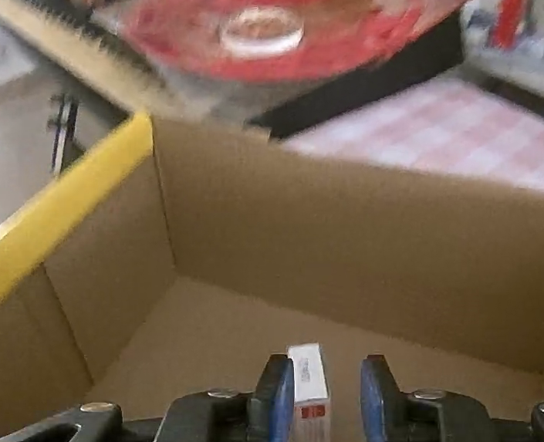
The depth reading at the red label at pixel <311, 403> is 9 inches.
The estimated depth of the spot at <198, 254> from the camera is 13 inches.
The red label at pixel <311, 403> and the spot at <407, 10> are 17 inches apart.
